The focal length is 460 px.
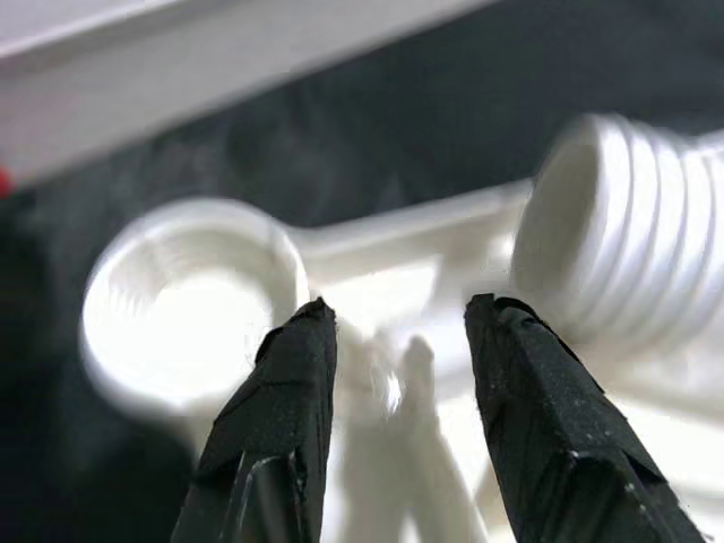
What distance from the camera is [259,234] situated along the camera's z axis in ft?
0.50

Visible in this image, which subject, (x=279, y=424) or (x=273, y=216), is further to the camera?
(x=273, y=216)

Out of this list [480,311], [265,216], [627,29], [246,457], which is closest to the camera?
[246,457]

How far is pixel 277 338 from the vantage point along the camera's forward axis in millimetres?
86

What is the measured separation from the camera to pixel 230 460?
6.1 cm

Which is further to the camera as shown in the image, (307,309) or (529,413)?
(307,309)

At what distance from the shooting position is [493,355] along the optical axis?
0.09 meters

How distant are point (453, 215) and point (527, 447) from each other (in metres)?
0.11

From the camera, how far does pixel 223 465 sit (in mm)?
60

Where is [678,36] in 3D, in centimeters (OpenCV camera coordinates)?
(15.5, -11.6, 22.8)

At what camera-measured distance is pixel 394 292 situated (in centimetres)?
16.6

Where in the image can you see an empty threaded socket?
(186,299)

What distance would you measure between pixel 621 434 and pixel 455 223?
11.1 centimetres

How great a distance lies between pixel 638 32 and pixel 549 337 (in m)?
0.22

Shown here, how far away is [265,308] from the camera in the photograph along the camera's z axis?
155 mm

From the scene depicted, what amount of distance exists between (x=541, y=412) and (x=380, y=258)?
0.345 ft

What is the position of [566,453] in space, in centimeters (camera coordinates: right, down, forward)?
(2.6, 2.4, 6.0)

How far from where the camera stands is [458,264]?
0.17 m
